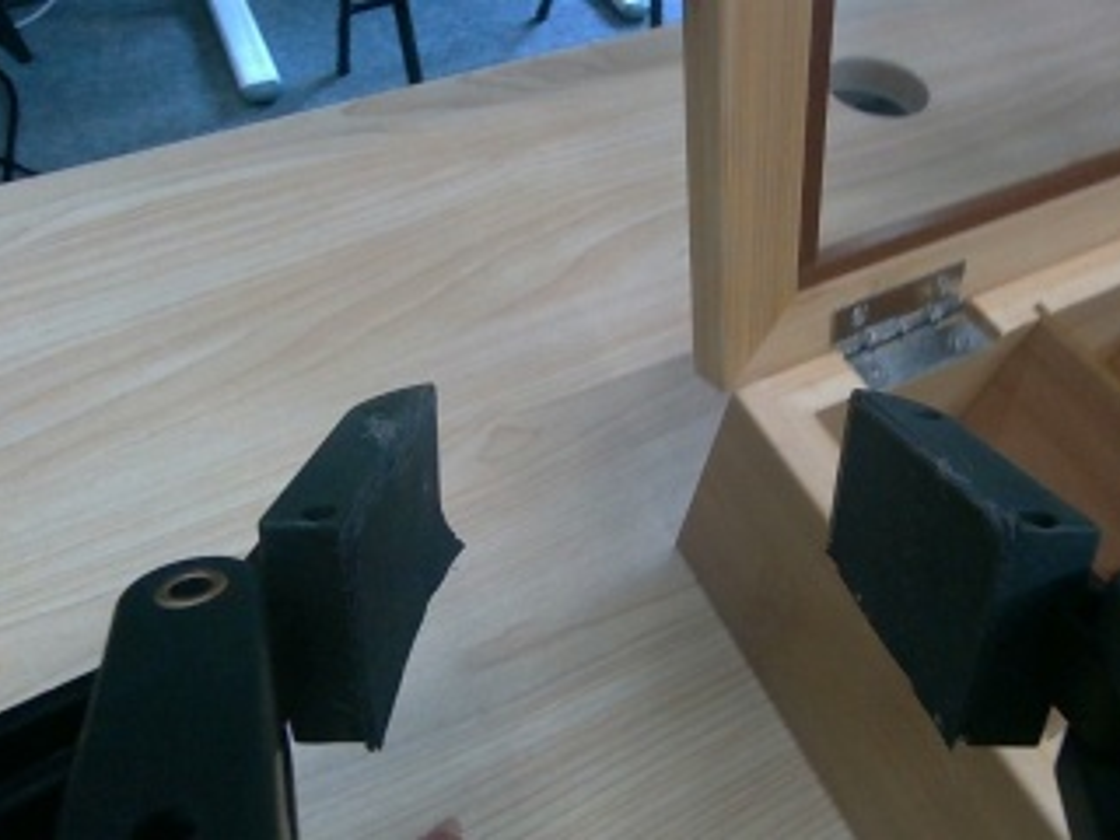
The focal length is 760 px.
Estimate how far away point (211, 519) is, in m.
0.22
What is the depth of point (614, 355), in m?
0.26
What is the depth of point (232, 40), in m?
1.38
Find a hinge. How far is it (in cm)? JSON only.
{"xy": [908, 330], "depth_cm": 17.2}
